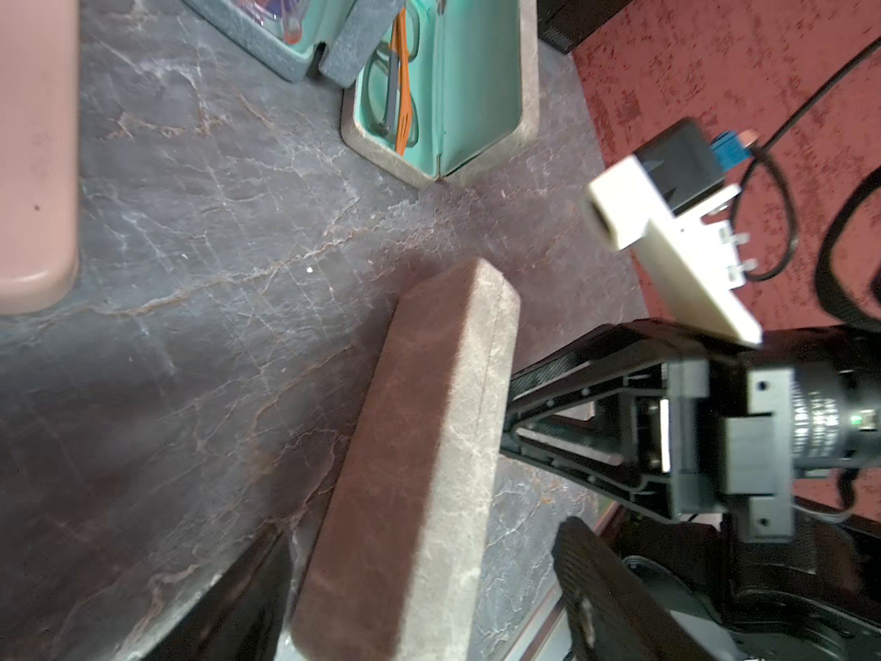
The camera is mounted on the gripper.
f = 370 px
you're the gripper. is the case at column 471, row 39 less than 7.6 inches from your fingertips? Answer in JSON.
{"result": false}
